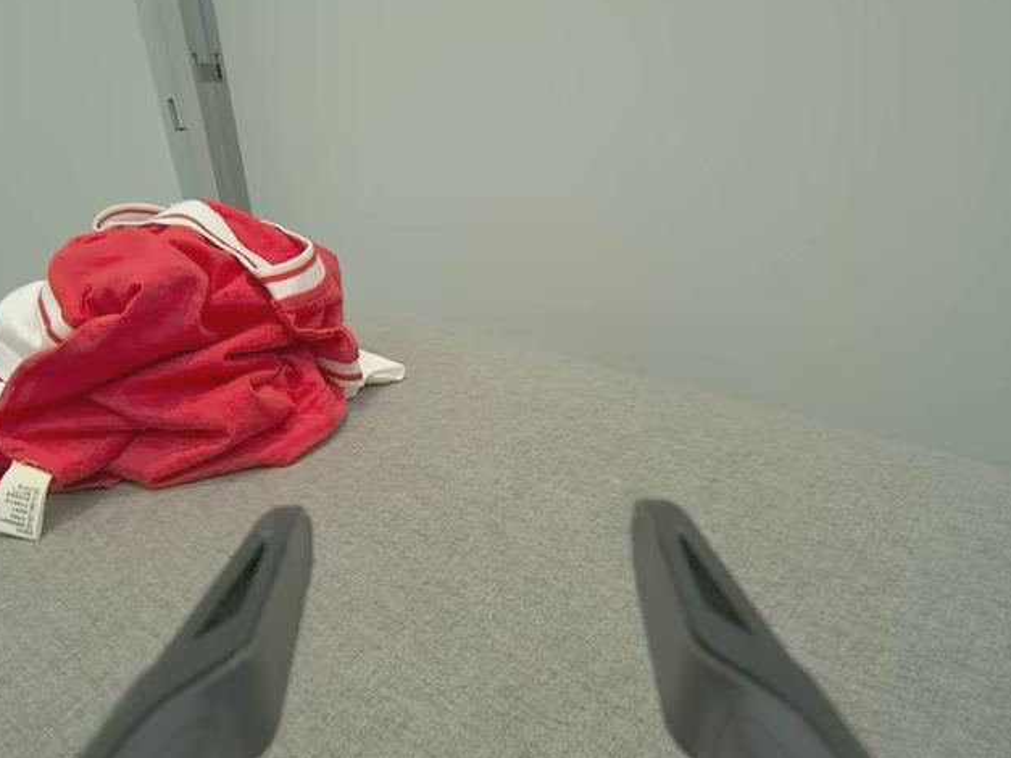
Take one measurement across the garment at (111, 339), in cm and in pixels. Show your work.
Real span: about 13.4 cm
Edges: (53, 256), (208, 477)
Apparent span = sqrt((208 - 53)^2 + (477 - 256)^2) = 270 px
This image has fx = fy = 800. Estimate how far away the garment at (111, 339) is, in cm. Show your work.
Distance = focal length * real span / apparent span = 800 * 13.4 / 270 = 39.7 cm
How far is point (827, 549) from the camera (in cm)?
29.9
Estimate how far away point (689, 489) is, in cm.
33.7
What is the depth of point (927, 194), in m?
0.57
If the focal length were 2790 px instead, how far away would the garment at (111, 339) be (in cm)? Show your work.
Distance = focal length * real span / apparent span = 2790 * 13.4 / 270 = 138.5 cm
